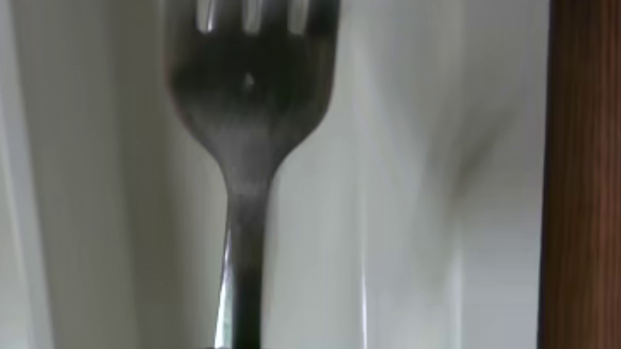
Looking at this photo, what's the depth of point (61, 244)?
0.165 metres
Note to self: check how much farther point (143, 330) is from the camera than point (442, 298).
0.034 metres
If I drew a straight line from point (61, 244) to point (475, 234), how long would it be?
0.119 metres
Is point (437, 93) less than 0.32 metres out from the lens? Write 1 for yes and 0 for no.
1
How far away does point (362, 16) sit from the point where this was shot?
0.161 metres
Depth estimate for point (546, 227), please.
0.195 metres
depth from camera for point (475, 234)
0.135 metres
